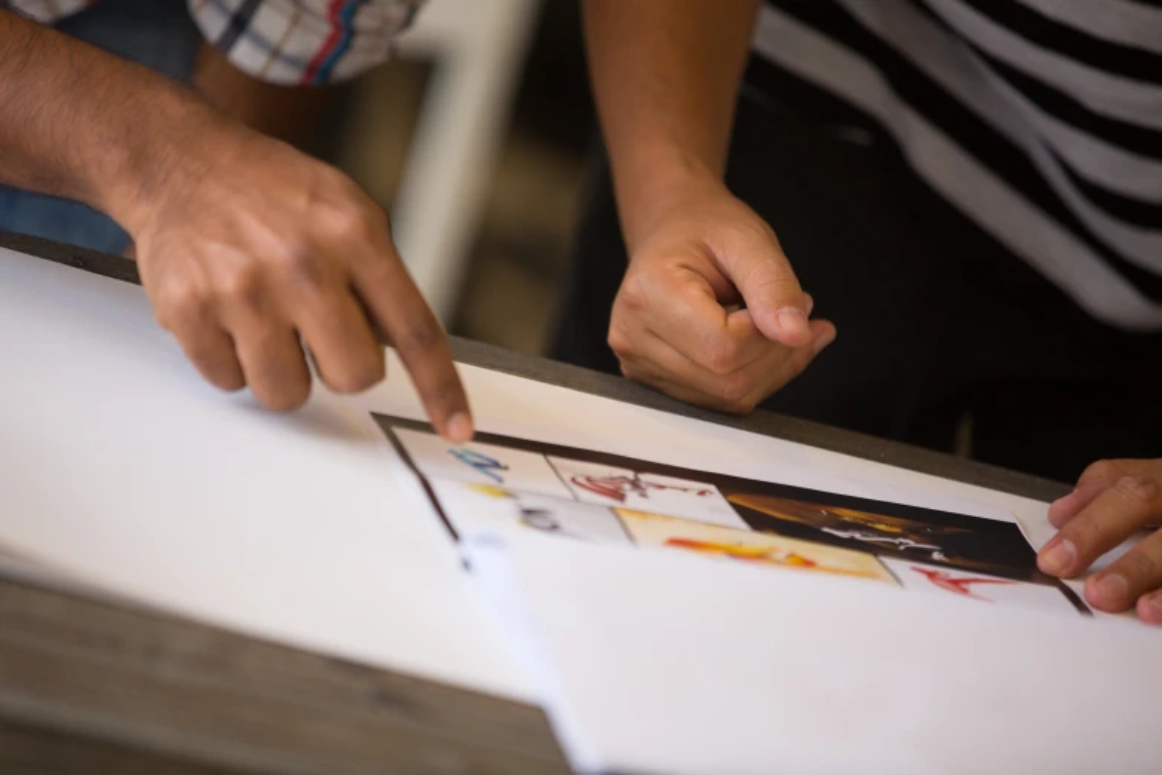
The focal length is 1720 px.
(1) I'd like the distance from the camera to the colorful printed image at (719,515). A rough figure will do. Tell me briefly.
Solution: Estimated at 634 mm.
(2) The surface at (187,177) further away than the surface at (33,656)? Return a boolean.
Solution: True
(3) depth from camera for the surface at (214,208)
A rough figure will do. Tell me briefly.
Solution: Estimated at 608 mm.
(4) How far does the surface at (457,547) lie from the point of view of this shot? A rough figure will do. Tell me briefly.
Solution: I'd say 558 mm.
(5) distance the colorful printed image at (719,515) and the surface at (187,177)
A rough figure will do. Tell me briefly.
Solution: I get 230 mm.
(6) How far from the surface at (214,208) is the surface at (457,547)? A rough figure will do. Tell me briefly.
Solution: Somewhere around 154 mm.
